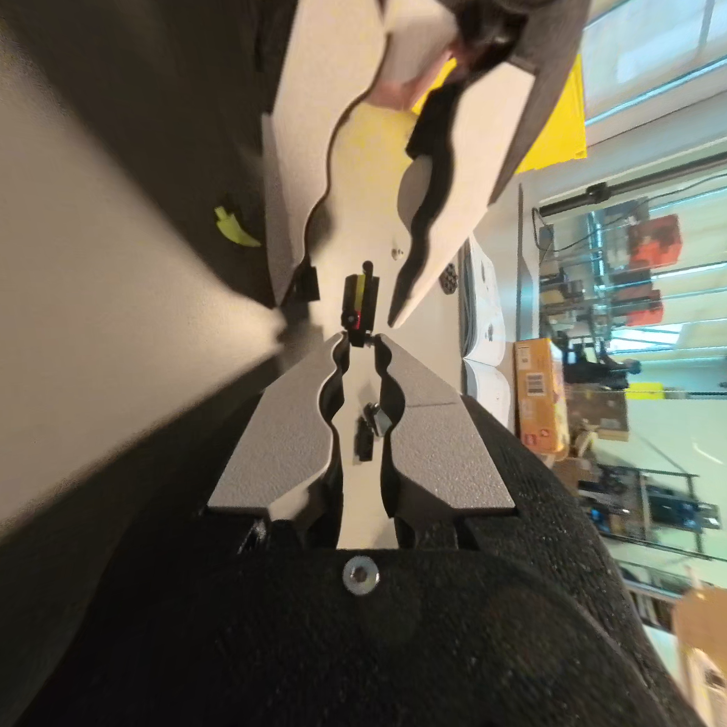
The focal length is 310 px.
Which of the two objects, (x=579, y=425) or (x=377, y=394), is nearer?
(x=377, y=394)

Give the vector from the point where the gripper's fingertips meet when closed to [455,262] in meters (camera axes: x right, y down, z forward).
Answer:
(0.091, -0.086, 0.147)

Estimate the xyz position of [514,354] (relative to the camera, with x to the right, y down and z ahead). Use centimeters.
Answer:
(22.6, -1.3, 45.7)

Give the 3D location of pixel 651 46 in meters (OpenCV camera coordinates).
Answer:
(1.993, -2.200, 2.113)

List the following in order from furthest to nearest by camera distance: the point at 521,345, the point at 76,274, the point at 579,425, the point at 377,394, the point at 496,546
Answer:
the point at 579,425, the point at 521,345, the point at 377,394, the point at 76,274, the point at 496,546

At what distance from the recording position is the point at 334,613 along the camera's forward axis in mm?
46

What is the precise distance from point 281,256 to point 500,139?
0.089 meters

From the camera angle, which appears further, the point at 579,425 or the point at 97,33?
the point at 579,425

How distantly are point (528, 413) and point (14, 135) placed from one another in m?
0.496

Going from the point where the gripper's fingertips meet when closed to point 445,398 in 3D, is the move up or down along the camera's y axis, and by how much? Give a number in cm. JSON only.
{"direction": "down", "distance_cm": 2.4}

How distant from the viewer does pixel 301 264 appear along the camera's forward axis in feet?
0.382

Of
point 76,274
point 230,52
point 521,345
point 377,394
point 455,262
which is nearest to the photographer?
point 76,274

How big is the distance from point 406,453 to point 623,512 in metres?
6.318

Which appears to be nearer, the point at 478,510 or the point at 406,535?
the point at 478,510

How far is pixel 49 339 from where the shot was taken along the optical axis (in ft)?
0.263

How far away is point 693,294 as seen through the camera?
438.2 centimetres

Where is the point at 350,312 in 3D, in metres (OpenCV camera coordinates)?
(-0.006, -0.022, 0.134)

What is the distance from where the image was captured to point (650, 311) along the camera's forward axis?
4125mm

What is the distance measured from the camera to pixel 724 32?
6.574ft

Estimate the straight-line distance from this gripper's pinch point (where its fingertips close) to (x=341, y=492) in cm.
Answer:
8.1

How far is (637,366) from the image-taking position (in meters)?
3.754

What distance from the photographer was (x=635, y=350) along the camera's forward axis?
4980 mm

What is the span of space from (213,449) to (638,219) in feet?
13.658

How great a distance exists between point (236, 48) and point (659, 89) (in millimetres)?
3658

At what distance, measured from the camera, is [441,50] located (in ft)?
0.366

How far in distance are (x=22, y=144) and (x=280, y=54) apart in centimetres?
7.1

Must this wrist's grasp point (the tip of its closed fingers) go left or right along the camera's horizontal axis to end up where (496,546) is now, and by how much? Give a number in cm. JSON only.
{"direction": "right", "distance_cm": 2.5}
